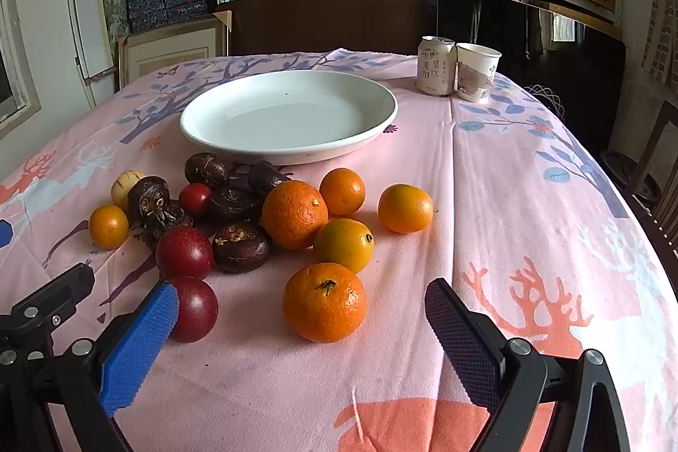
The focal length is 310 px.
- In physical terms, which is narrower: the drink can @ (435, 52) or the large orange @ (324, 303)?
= large orange
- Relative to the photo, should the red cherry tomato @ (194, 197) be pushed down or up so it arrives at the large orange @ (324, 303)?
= down
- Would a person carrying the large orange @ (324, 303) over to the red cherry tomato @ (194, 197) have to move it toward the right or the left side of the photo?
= left
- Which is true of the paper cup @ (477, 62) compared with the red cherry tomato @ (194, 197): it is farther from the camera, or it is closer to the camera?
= farther
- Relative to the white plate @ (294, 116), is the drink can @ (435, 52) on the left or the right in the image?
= right
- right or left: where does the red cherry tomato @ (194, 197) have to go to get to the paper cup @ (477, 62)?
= right
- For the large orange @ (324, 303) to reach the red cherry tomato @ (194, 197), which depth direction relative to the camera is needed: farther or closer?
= farther
